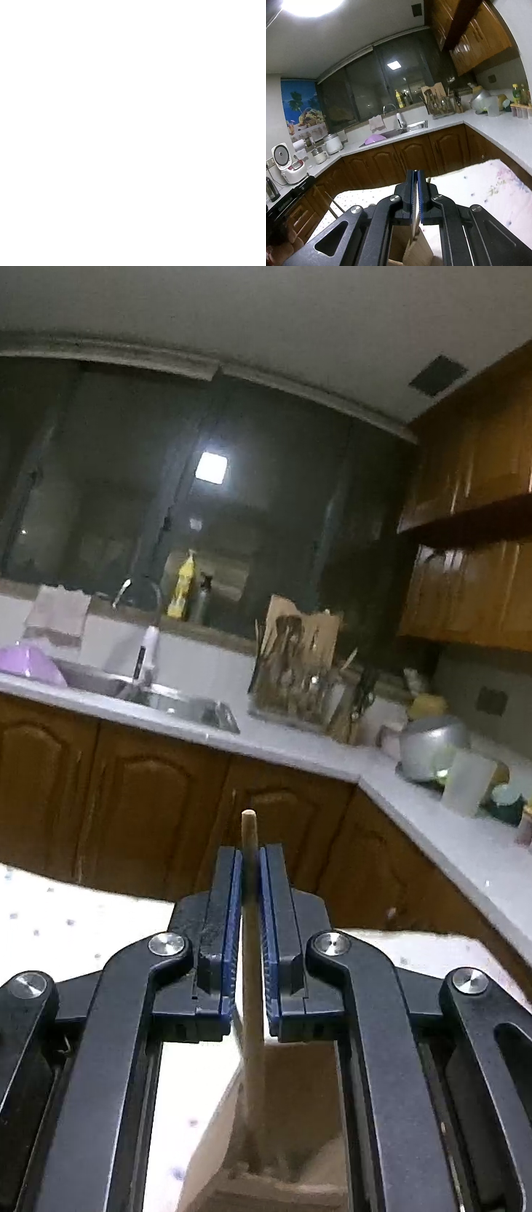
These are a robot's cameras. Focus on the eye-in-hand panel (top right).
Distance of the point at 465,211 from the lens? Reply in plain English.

The point at 465,211 sits about 6 centimeters away.

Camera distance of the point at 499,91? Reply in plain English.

That's 98 centimeters.

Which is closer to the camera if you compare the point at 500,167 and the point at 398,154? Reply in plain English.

the point at 500,167

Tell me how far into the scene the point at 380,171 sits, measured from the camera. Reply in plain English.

It's about 136 centimeters away.

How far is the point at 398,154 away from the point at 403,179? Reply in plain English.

Best guess: 32 centimeters.

